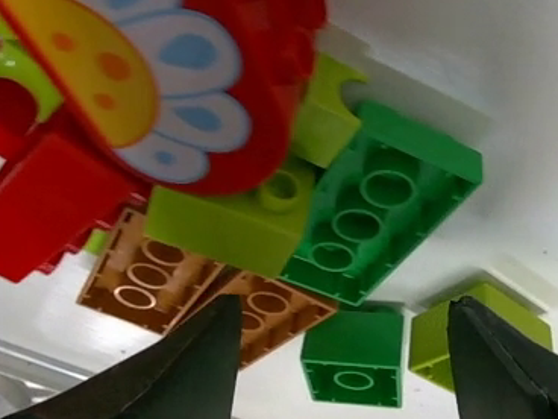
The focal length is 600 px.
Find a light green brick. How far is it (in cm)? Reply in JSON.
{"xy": [235, 225], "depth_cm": 12.4}
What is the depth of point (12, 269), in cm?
15.0
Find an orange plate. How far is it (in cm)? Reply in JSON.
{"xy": [161, 289], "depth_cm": 19.2}
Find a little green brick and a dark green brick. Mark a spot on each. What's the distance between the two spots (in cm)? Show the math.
Little green brick: pixel (354, 359), depth ~ 18.4 cm
Dark green brick: pixel (390, 202), depth ~ 14.1 cm
Difference across the image ~ 4.8 cm
Depth difference = 18.4 - 14.1 = 4.3 cm
Total distance = sqrt(difference across the image**2 + depth difference**2) = sqrt(4.8**2 + 4.3**2) = 6.4 cm
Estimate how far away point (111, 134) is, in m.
0.107
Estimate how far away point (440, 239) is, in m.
0.168
